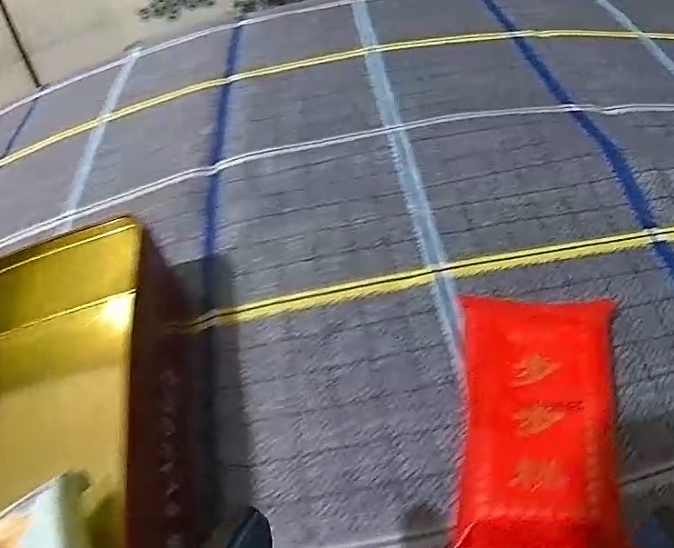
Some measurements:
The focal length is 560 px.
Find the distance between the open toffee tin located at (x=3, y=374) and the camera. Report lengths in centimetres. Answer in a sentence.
The open toffee tin located at (x=3, y=374) sits 25.1 cm from the camera.
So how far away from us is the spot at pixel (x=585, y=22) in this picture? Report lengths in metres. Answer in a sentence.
Looking through the camera, the spot at pixel (x=585, y=22) is about 0.382 m away.
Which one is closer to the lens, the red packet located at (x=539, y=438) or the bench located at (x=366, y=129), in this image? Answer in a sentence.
Comparing the red packet located at (x=539, y=438) and the bench located at (x=366, y=129), the smaller distance from the camera belongs to the red packet.
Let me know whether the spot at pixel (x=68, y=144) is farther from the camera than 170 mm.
Yes.
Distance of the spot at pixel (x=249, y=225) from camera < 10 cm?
No.
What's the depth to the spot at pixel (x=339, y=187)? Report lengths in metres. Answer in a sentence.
The camera sees the spot at pixel (x=339, y=187) at a depth of 0.284 m.
